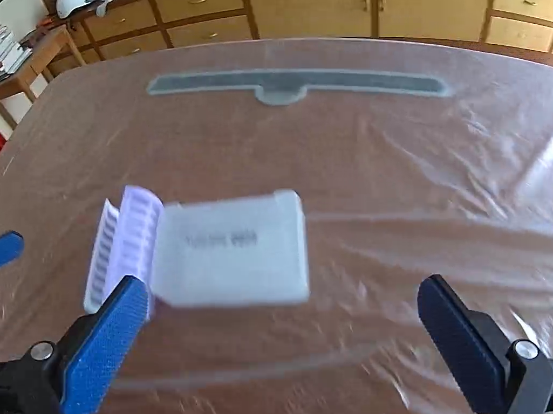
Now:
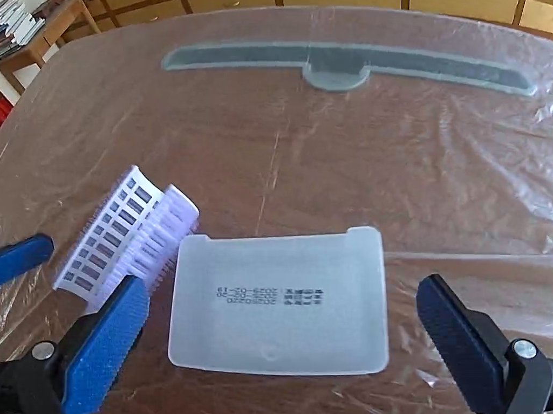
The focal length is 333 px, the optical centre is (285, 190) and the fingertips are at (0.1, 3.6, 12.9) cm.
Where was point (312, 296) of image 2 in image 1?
[250, 242]
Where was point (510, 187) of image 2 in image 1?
[415, 166]
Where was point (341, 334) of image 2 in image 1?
[272, 270]
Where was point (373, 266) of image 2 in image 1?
[293, 217]
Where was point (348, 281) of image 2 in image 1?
[275, 230]
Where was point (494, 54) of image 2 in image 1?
[415, 67]
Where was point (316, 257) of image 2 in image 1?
[251, 215]
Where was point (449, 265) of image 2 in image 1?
[361, 224]
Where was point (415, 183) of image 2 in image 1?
[336, 167]
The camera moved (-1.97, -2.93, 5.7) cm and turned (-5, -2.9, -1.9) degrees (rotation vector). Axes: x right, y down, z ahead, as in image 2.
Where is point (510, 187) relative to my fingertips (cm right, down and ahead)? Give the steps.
Same point in image 1: (415, 166)
Lens distortion: too large to triangulate
Depth by eye ≈ 14.7 cm
Right of the camera ≈ 12.0 cm
Down from the camera ≈ -0.1 cm
Offset = (right, down, depth) - fingertips = (12.0, -0.1, 14.7) - (0.1, 3.6, 12.9) = (11.9, -3.7, 1.8) cm
Between the fingers? no
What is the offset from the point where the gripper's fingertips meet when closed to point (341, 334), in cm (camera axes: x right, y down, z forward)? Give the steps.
Same point in image 1: (272, 270)
Lens distortion: too large to triangulate
Depth by eye ≈ 10.9 cm
Right of the camera ≈ 2.0 cm
Down from the camera ≈ 5.1 cm
Offset = (right, down, depth) - fingertips = (2.0, 5.1, 10.9) - (0.1, 3.6, 12.9) = (1.9, 1.5, -2.0) cm
Between the fingers? yes
